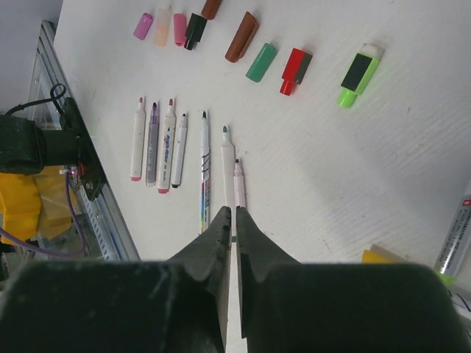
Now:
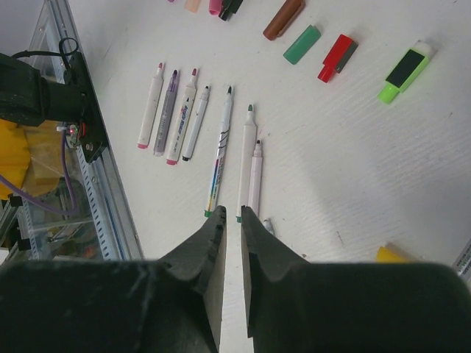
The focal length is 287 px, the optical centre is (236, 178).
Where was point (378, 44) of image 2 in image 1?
[330, 52]
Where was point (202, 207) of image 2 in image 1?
[196, 231]
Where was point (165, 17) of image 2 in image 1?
[139, 54]
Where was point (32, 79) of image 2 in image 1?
[27, 130]
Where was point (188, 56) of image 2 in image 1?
[163, 88]
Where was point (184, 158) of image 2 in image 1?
[173, 185]
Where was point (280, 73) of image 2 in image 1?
[246, 92]
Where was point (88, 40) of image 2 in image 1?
[76, 85]
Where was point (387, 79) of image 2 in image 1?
[342, 85]
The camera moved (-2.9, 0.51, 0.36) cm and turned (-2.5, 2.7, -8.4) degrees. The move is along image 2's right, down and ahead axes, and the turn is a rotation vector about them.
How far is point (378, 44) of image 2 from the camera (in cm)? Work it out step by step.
Match in image 1: (330, 52)
Lens distortion: small
Corrected for the turn = (330, 52) rotated by (2.5, -2.7, 8.4) degrees = (335, 53)
Parallax in x = 335 - 378 = -43 px
Pixels from centre = 335 - 236 = 99 px
Depth = (focal length * move right - pixels from centre * move ahead) / parallax = (287 * (-2.9) - 99 * 0.36) / (-43) = (-832.3 - 35.64) / (-43) = -867.94 / (-43) = 20.2 cm
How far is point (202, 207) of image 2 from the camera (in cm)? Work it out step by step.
Match in image 1: (196, 231)
Lens distortion: small
Corrected for the turn = (196, 231) rotated by (2.5, -2.7, 8.4) degrees = (176, 211)
Parallax in x = 176 - 202 = -26 px
Pixels from centre = 176 - 236 = -60 px
Depth = (focal length * move right - pixels from centre * move ahead) / parallax = (287 * (-2.9) - (-60) * 0.36) / (-26) = (-832.3 - (-21.6)) / (-26) = -810.7 / (-26) = 31.2 cm
